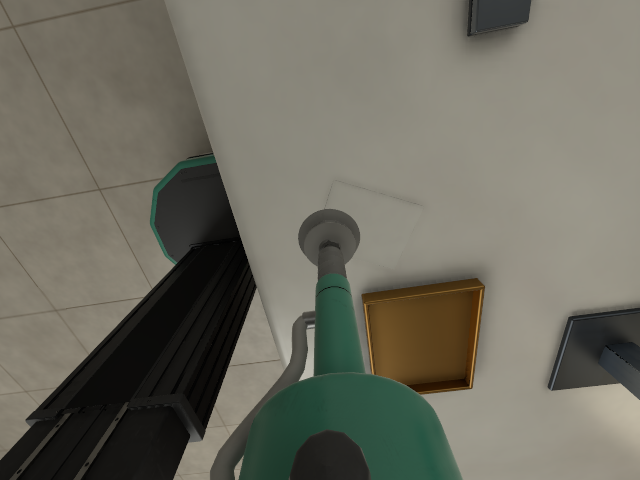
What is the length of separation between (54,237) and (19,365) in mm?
1076

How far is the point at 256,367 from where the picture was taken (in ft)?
5.539

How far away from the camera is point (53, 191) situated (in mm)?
1196

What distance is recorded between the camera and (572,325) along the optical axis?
1.103 ft

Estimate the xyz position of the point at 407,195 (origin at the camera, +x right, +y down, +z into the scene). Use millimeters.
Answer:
(90, -46, 271)

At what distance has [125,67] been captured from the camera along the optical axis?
0.996m

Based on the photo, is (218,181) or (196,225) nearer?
(218,181)

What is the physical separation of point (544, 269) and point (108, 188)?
1.533m

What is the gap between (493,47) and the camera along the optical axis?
0.218 metres

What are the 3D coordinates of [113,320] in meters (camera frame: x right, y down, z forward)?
(-1.193, 0.465, 1.517)

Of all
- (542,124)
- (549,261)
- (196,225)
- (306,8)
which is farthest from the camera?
(196,225)

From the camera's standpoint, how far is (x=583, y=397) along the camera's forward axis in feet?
1.342

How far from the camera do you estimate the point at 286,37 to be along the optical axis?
0.214 metres

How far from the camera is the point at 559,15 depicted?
0.209m

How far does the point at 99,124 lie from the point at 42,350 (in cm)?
150.2

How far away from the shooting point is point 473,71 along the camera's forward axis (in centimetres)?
22.5

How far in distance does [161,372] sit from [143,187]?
99.1 cm

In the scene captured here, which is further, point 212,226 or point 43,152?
point 43,152

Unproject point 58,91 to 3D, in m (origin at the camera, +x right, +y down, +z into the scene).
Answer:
(-1.024, -0.582, 1.028)

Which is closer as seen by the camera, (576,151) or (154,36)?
(576,151)

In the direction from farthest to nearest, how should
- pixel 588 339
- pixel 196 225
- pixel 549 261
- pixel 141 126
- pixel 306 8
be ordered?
pixel 141 126, pixel 196 225, pixel 588 339, pixel 549 261, pixel 306 8

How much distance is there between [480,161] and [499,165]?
2.0 cm

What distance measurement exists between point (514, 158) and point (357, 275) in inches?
7.76
